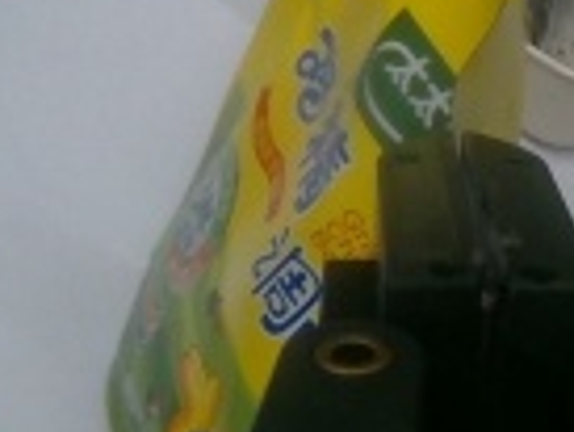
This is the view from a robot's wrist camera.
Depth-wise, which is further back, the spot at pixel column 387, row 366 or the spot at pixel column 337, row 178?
The spot at pixel column 337, row 178
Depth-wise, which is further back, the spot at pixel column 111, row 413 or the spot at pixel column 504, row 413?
The spot at pixel column 111, row 413
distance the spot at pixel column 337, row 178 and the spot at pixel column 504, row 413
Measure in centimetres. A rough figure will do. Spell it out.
Six centimetres
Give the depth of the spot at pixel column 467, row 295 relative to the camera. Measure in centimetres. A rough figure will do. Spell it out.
Eight centimetres
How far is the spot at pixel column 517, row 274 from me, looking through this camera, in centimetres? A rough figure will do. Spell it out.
Eight centimetres
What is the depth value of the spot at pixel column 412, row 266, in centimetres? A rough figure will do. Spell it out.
Eight centimetres
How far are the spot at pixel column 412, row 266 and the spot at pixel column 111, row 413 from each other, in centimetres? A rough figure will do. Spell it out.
Twenty-one centimetres
